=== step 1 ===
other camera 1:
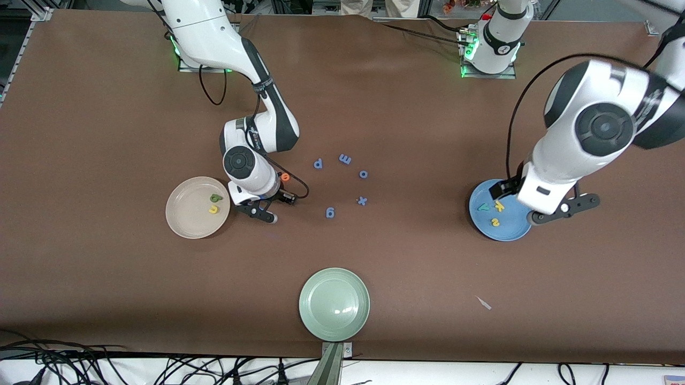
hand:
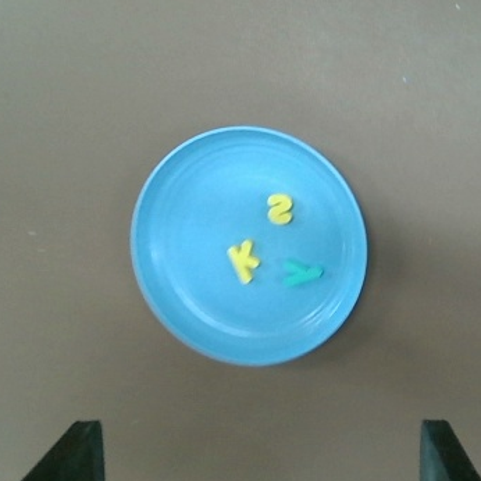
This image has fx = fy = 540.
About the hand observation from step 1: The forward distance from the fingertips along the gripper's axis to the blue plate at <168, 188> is 0.29 metres.
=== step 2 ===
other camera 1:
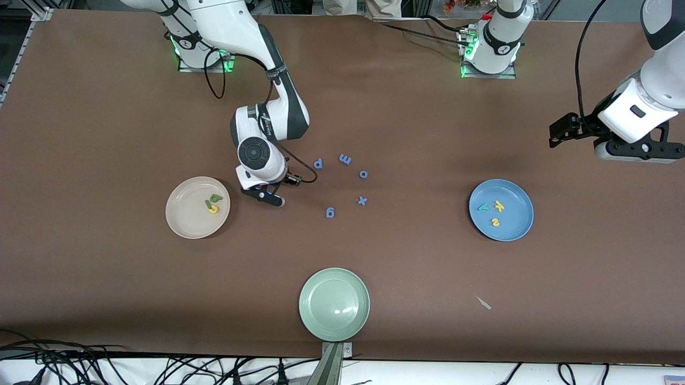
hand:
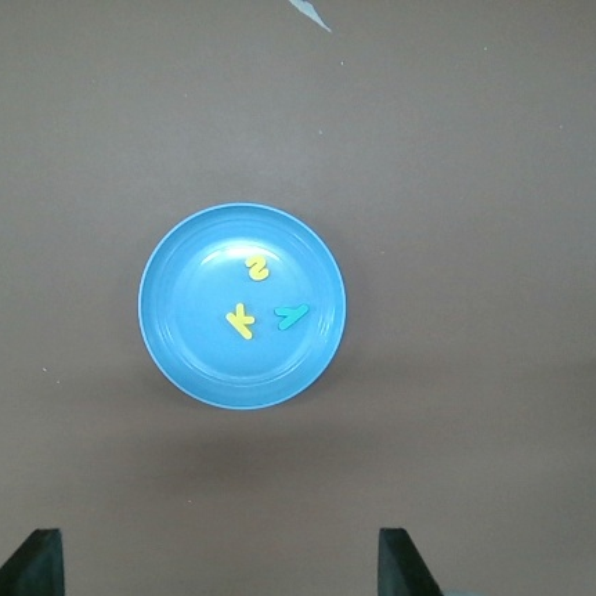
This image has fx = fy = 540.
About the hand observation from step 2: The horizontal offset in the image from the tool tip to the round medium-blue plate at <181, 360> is 0.06 metres to the left.
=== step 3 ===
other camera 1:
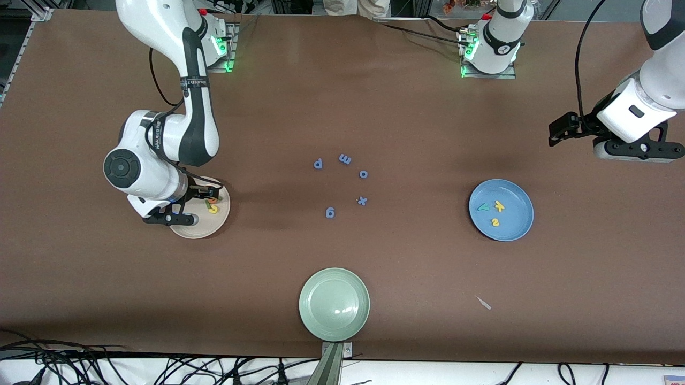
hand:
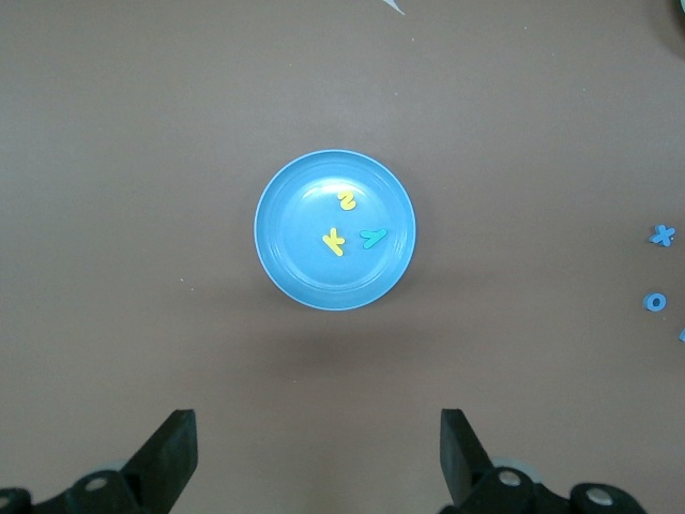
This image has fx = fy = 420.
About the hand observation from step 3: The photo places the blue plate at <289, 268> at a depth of 0.53 metres.
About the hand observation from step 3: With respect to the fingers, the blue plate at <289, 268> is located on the left.
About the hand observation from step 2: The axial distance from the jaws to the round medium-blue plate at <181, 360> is 0.36 metres.
